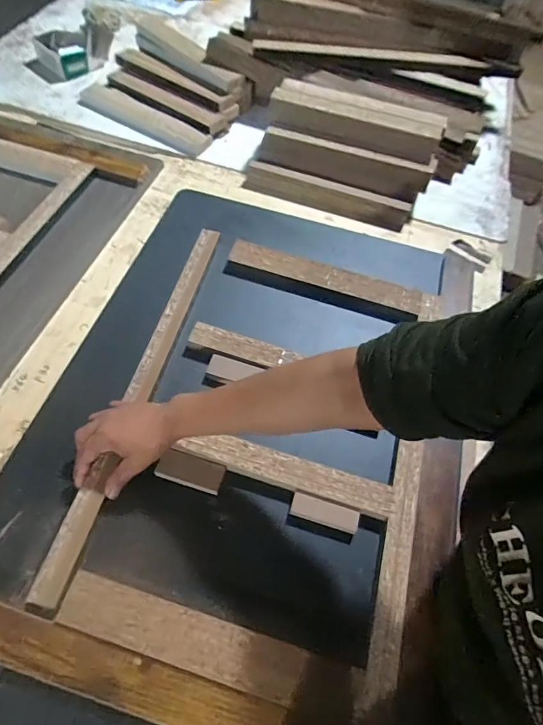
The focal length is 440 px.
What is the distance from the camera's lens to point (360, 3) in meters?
0.994

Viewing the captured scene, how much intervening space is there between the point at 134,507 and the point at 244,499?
129 mm

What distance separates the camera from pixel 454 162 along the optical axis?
3.127 ft

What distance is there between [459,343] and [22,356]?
1.947ft

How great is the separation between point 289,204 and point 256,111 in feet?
1.098

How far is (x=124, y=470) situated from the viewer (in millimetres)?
496

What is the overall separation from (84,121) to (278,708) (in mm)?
1069

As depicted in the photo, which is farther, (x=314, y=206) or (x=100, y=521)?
(x=314, y=206)

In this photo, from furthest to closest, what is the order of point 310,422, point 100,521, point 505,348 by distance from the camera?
point 100,521 → point 310,422 → point 505,348

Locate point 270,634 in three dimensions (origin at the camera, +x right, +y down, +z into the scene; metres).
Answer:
(-0.001, 0.282, 0.454)

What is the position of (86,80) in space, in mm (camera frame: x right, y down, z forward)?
(-412, -627, 984)

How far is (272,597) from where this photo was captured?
48.0cm

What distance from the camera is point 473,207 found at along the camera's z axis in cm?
94.2

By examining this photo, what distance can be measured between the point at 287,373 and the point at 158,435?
0.171 m

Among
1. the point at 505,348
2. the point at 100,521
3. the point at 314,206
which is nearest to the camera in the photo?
the point at 505,348

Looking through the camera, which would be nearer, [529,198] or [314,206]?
[314,206]

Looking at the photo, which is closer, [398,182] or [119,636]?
[119,636]

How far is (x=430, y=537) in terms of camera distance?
20.38 inches

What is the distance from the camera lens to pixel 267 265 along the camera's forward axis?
0.717 m

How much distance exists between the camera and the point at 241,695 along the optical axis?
1.383 ft

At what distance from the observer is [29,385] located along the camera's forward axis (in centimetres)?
60.9

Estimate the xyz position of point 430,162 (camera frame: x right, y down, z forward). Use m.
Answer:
(0.307, -0.387, 0.856)

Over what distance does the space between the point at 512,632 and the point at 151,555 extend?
1.168 ft
